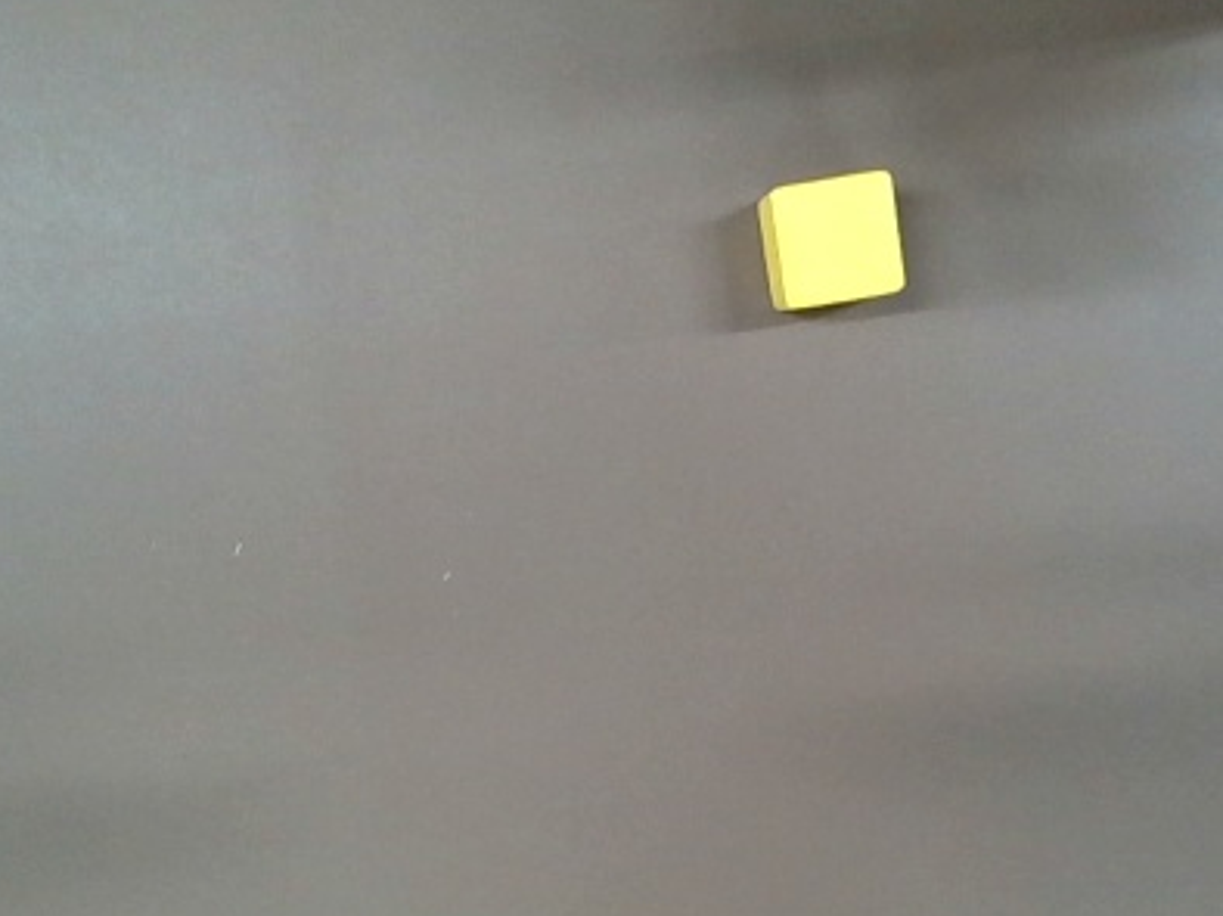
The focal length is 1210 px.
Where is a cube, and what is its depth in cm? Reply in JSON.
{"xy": [833, 243], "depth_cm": 49.2}
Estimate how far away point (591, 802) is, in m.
0.588
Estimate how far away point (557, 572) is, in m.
0.566
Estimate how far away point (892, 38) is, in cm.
52.1
